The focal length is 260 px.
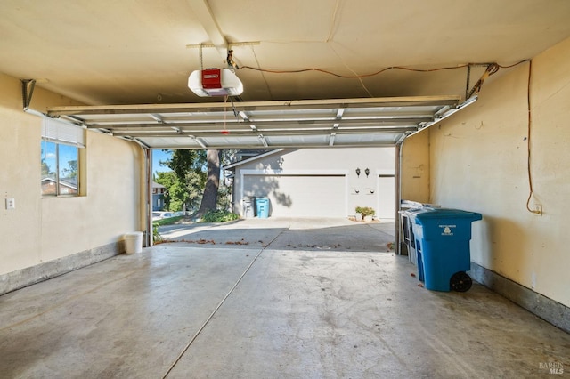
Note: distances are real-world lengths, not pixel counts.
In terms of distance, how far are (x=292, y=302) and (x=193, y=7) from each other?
10.4 feet

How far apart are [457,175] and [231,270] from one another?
4214mm

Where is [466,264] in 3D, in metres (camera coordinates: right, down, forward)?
(2.46, 1.02, 3.53)

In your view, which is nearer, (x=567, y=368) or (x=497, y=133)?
(x=567, y=368)

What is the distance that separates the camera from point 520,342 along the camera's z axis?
2352 millimetres

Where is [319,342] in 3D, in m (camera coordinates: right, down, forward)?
(0.31, 1.39, 2.36)

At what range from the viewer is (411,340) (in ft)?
7.88

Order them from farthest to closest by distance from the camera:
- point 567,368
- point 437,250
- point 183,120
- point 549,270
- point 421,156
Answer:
point 421,156
point 183,120
point 437,250
point 549,270
point 567,368

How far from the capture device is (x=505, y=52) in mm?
2814

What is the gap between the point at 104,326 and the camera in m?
2.64

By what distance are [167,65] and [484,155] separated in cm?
448

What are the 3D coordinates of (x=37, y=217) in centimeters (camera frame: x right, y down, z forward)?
(-363, 41, 382)

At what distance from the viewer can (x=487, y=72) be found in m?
3.17

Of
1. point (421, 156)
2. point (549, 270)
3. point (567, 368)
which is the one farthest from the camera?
point (421, 156)

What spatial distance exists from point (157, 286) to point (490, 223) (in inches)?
188

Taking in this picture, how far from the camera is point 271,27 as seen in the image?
241cm

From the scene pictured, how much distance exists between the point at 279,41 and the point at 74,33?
197cm

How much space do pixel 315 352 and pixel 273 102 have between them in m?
2.92

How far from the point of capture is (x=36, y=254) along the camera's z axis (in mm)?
3834

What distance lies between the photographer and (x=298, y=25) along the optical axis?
7.79 ft

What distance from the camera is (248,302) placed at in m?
3.20

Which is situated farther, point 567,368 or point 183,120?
point 183,120

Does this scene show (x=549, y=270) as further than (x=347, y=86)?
No
